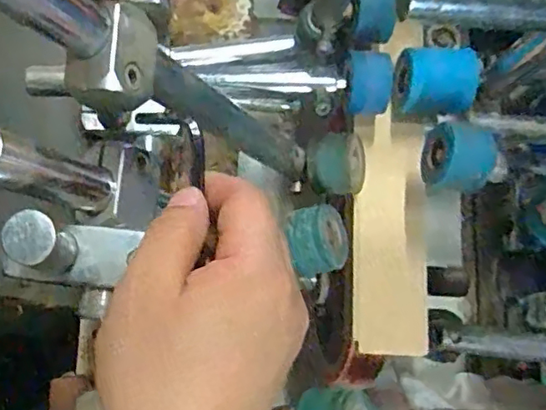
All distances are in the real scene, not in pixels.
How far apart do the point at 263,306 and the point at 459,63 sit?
0.328 m

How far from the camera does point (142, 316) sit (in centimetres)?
21.4

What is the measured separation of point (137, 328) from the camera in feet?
0.698

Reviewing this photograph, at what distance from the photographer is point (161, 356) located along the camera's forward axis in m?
0.207

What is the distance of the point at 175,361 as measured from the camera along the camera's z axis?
8.13 inches

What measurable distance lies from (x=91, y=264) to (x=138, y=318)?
0.286ft

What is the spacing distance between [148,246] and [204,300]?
0.124ft

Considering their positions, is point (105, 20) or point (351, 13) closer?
point (105, 20)

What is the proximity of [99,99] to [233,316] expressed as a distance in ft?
0.397

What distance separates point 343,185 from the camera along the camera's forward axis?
17.47 inches

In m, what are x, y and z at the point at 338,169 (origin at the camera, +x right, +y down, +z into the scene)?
(0.045, -0.026, 0.438)

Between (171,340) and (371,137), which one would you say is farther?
(371,137)

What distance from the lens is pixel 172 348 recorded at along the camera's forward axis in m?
0.207

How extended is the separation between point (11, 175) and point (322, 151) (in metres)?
0.248

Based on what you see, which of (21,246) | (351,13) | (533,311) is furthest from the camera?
(533,311)

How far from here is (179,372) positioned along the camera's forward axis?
206 millimetres

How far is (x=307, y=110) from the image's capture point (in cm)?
48.0

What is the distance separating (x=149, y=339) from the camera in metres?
0.210

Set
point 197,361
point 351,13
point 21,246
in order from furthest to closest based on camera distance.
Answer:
point 351,13 → point 21,246 → point 197,361

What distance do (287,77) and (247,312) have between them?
0.299 m

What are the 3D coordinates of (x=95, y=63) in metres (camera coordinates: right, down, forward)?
(-0.080, -0.063, 0.256)

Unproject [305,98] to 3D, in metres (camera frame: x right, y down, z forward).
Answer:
(0.023, -0.085, 0.480)

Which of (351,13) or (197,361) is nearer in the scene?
(197,361)
